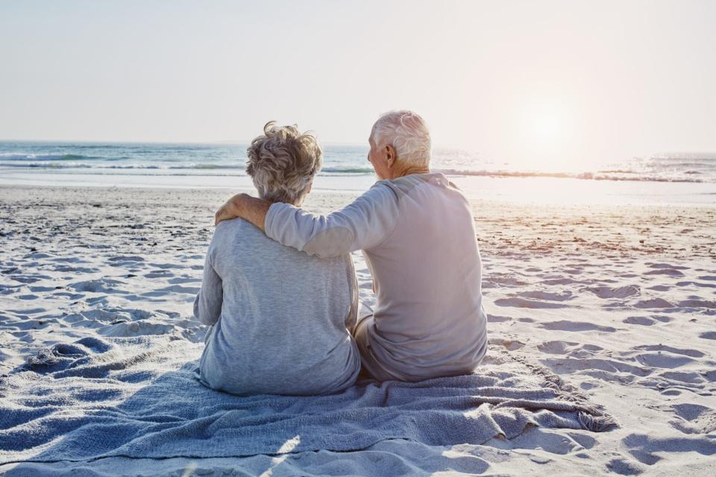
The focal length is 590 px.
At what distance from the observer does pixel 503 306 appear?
186 inches

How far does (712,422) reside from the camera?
2637 millimetres

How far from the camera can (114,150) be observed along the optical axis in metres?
44.8

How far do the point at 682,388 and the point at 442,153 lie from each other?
5960 cm

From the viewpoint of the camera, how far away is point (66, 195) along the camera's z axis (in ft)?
44.6

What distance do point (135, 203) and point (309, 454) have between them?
11.2m

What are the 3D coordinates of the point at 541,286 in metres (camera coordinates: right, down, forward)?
(1.66, 0.44, 5.31)

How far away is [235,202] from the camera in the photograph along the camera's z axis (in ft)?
8.27

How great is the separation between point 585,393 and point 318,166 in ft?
5.87

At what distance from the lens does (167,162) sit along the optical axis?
106ft

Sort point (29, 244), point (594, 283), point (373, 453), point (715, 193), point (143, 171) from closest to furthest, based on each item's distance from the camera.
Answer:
1. point (373, 453)
2. point (594, 283)
3. point (29, 244)
4. point (715, 193)
5. point (143, 171)

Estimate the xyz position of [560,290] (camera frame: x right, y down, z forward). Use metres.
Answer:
(1.79, 0.46, 5.18)

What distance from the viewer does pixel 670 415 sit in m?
2.73

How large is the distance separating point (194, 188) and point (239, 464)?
15631 mm

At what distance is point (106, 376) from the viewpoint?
124 inches

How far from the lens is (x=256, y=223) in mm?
2473

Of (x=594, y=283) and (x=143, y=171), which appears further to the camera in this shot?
(x=143, y=171)

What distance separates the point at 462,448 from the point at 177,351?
1990 millimetres

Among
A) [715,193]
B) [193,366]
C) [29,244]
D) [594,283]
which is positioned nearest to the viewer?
[193,366]

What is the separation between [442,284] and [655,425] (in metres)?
1.12

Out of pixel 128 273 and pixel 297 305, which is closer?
pixel 297 305

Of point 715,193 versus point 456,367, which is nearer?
point 456,367

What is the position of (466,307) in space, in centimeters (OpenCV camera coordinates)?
(51, 32, 276)
